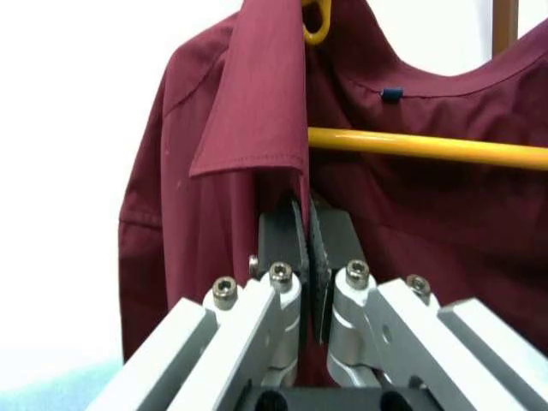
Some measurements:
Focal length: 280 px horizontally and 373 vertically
i need the depth for the spot at (159, 40)
Measure in cm. Number only.

54.8

How far is the spot at (98, 181) away from the spot at (76, 390) in cm? Number only.

29.3

Seen from the camera, which is farther off, the spot at (414, 262) or the spot at (98, 181)?

spot at (98, 181)

What distance is there between the spot at (159, 40) and the spot at (59, 193) in cm? Number only.

29.9

Please determine how far apart the spot at (414, 262) and the spot at (481, 35) are. Measure in cm. Number only.

85.3

Report the depth value at the spot at (76, 390). Measure in cm. Number only.

49.1

Estimate how far from the lens the spot at (36, 140) is. Measure in cm. Number only.

51.9

For my depth test, please say which of the spot at (59, 193) and the spot at (481, 35) is the farther object.

spot at (481, 35)

